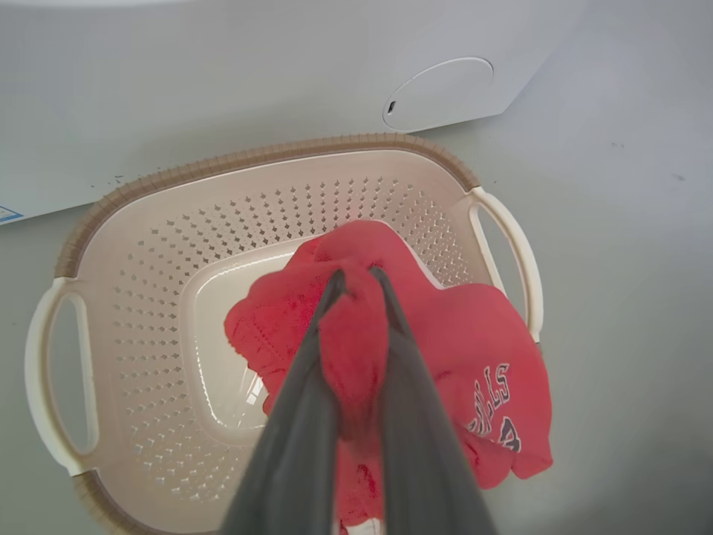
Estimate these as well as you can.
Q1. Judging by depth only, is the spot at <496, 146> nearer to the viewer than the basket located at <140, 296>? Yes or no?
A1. no

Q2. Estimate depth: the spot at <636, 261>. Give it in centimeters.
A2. Roughly 43.8 centimeters.

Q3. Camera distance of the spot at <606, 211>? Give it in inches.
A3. It's about 17.8 inches away.

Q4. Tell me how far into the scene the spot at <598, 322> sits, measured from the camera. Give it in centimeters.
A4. It's 41.7 centimeters away.

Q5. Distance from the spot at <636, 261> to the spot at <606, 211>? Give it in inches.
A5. Around 2.9 inches.

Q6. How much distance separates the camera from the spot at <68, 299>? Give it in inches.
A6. Roughly 9.7 inches from the viewpoint.

